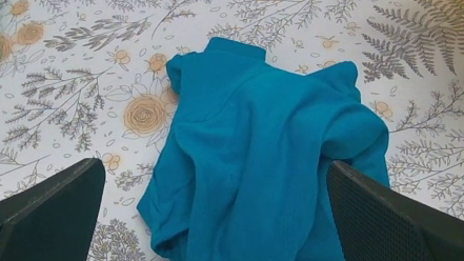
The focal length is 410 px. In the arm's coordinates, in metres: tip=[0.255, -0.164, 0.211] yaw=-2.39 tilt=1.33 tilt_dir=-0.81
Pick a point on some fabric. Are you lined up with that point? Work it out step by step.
Fabric: at (235, 207)
Going straight down, the gripper lands at: (221, 236)
Error right in the image ≈ 0.009 m
Error up in the image ≈ 0.017 m
Image right, in the arm's axes = (cos(yaw), sin(yaw)) = (cos(-2.39), sin(-2.39)) = (-0.731, -0.683)
Image up, in the arm's axes = (-sin(yaw), cos(yaw)) = (0.683, -0.731)
Move = error right × image right + error up × image up = 0.009 × (-0.731, -0.683) + 0.017 × (0.683, -0.731) = (0.005, -0.019) m
Goal = tip + move = (0.255, -0.164) + (0.005, -0.019) = (0.260, -0.183) m
Distance to move = √(0.005² + (-0.019)²) = 0.01965 m
Lined up (within 0.02 m)? 0.01965 < 0.02, so yes
